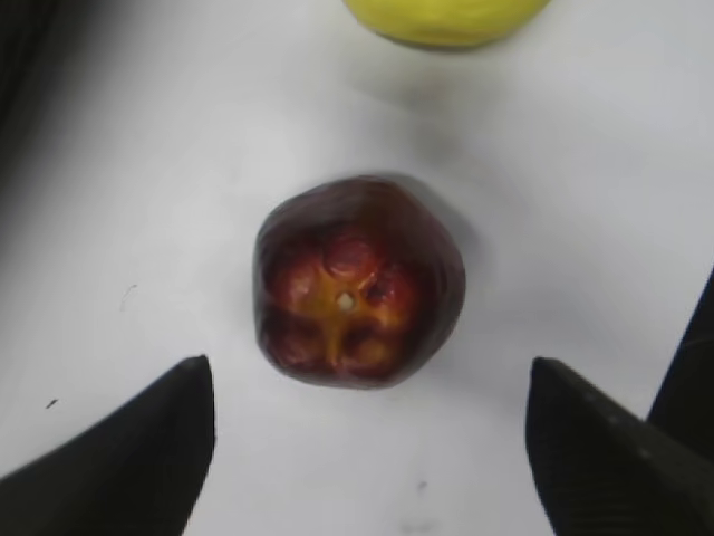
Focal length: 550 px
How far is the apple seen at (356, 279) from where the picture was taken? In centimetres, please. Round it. 14 cm.
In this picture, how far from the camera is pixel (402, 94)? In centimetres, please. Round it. 22 cm.
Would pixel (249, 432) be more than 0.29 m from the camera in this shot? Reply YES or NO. NO.
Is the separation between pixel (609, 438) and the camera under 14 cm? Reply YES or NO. YES.
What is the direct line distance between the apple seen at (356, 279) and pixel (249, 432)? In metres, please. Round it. 0.11 m.
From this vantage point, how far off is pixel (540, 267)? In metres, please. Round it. 0.22 m.
